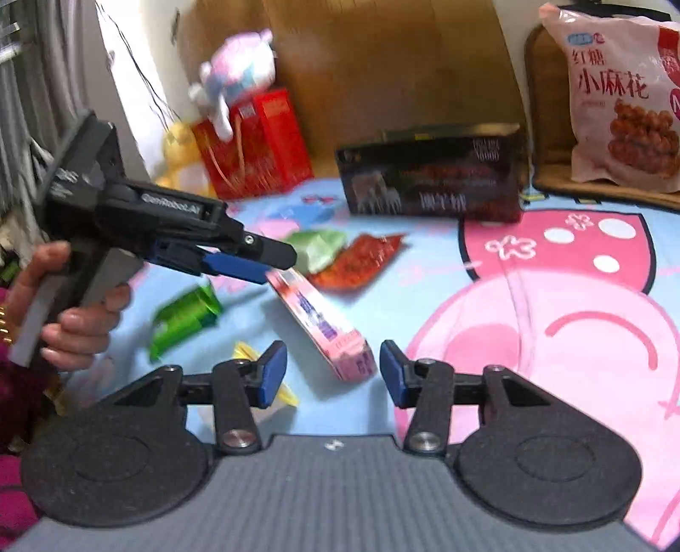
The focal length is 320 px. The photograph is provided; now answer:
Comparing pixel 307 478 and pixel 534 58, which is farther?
pixel 534 58

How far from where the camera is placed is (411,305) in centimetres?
20.4

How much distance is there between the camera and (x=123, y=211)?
14.9 centimetres

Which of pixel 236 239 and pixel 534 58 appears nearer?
pixel 236 239

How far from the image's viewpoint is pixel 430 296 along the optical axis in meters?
0.206

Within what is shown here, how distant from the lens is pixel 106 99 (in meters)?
0.682

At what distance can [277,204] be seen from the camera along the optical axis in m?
0.507

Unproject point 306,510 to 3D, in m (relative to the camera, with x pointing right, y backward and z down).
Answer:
(-0.004, -0.040, 0.038)

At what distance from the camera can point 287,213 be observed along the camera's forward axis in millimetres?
447

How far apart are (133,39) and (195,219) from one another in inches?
37.79

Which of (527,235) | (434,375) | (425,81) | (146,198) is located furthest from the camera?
(425,81)

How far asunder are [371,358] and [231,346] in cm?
11.4

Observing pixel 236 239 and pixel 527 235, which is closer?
pixel 236 239

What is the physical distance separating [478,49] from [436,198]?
25.2cm

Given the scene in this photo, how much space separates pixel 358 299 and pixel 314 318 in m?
0.072

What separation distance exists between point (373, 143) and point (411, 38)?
0.227m

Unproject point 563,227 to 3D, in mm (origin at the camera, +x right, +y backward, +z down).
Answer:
(203, -221, -40)

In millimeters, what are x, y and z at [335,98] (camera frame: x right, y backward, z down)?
(6, -502, -311)

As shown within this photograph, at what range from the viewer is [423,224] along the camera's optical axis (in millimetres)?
299

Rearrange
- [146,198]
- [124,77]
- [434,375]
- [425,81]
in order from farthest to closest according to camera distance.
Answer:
[124,77] > [425,81] > [146,198] > [434,375]

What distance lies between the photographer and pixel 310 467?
51mm

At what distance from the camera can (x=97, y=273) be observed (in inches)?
6.79

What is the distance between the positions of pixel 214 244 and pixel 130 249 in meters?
0.062
